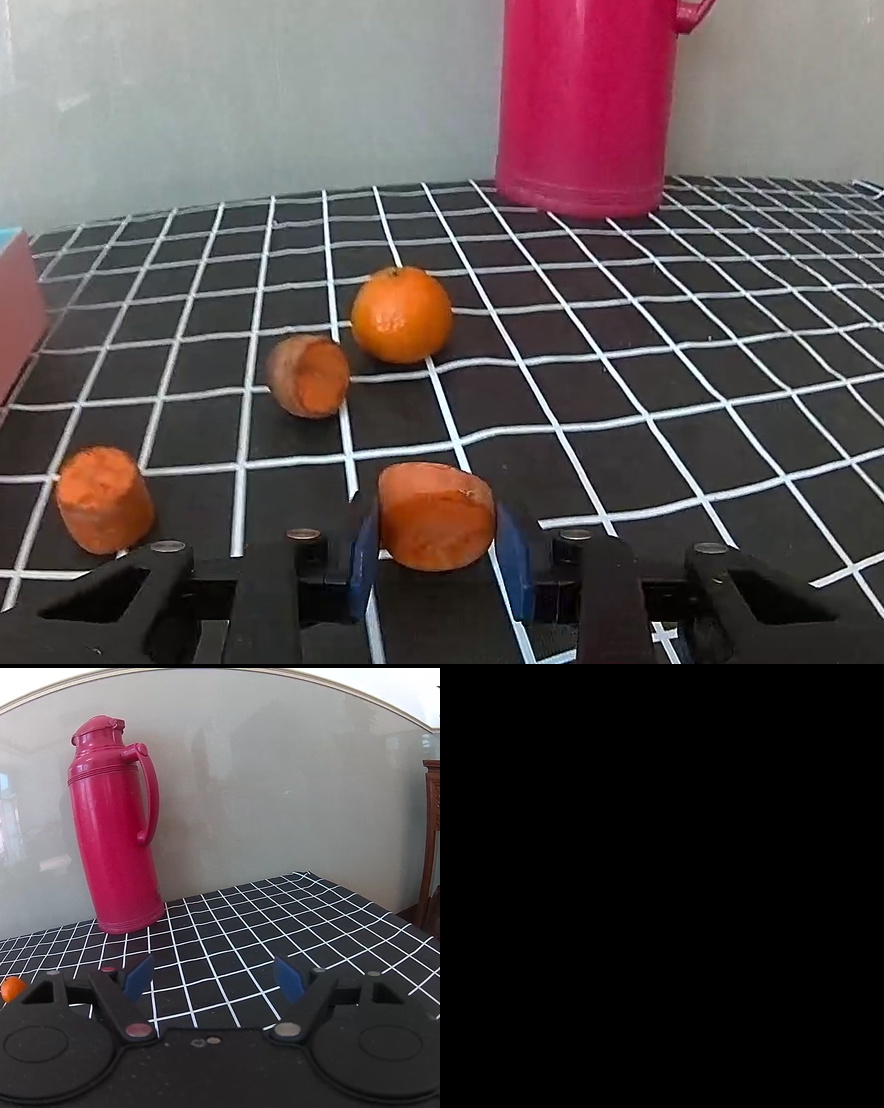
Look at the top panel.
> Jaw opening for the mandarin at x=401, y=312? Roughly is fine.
I'd say 4 centimeters.
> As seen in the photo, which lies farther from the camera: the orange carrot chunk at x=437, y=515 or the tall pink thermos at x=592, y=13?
The tall pink thermos, it's more distant.
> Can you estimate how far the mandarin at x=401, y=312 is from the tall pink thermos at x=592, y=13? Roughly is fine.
About 26 centimeters.
